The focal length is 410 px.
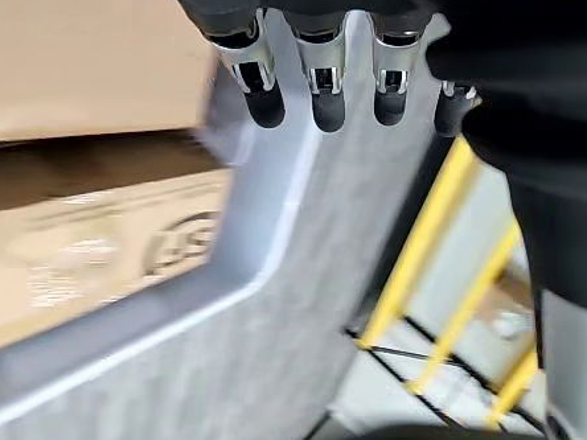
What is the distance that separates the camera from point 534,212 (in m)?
0.072

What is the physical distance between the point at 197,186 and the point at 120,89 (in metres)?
0.100

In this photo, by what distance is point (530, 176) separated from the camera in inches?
2.55

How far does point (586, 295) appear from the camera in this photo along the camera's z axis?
70 mm

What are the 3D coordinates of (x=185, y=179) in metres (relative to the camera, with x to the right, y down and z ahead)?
(-0.094, -0.037, 0.384)

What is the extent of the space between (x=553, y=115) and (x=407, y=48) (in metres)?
0.101

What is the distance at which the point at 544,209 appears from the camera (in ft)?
0.227

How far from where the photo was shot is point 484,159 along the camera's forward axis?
7.5cm

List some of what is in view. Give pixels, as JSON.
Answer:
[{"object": "carton", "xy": [52, 171]}]

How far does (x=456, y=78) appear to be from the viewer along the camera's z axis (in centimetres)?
7.0

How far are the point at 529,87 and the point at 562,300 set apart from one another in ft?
0.145

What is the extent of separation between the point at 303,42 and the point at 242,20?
3.5 centimetres

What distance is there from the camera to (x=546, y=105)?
60mm

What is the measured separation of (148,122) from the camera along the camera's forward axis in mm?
382

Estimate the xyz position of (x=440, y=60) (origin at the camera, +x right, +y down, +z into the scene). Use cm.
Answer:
(2.7, -2.9, 7.1)

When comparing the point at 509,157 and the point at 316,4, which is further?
the point at 316,4
